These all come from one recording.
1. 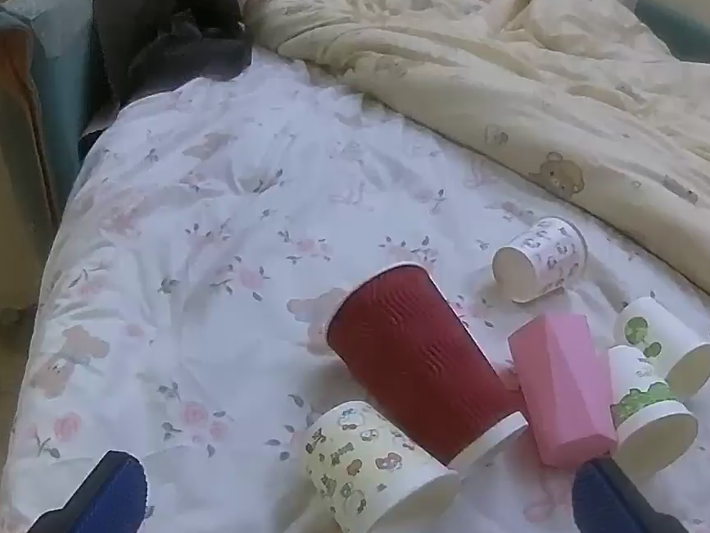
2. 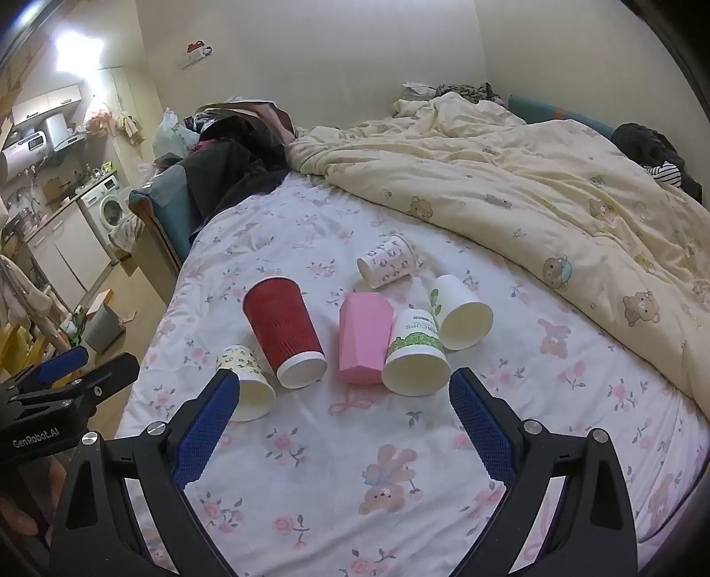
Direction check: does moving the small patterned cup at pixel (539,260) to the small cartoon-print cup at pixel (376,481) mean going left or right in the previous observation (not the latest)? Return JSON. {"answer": "left"}
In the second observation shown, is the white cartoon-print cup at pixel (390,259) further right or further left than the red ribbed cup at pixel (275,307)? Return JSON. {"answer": "right"}
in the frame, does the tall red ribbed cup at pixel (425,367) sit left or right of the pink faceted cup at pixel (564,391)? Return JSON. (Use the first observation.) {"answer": "left"}
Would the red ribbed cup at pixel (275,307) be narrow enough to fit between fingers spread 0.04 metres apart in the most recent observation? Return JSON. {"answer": false}
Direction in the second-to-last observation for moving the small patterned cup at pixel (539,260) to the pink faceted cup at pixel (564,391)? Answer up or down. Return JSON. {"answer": "down"}
